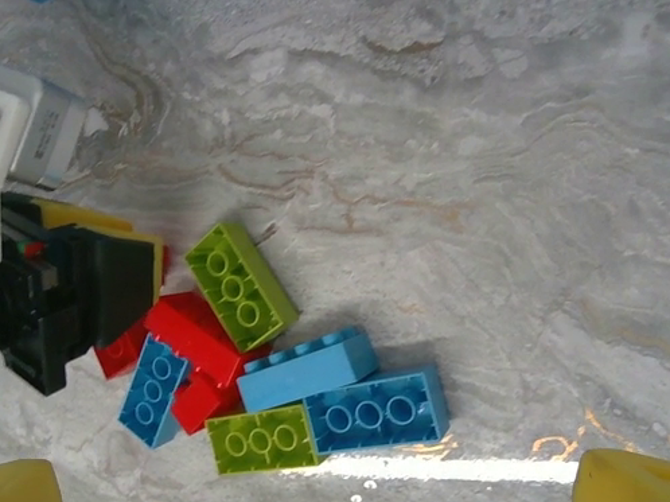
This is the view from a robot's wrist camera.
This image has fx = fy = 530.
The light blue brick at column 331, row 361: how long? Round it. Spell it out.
Three inches.
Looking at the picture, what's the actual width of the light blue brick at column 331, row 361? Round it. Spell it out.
One inch.
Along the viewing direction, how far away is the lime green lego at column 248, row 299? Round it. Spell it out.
Eleven inches.
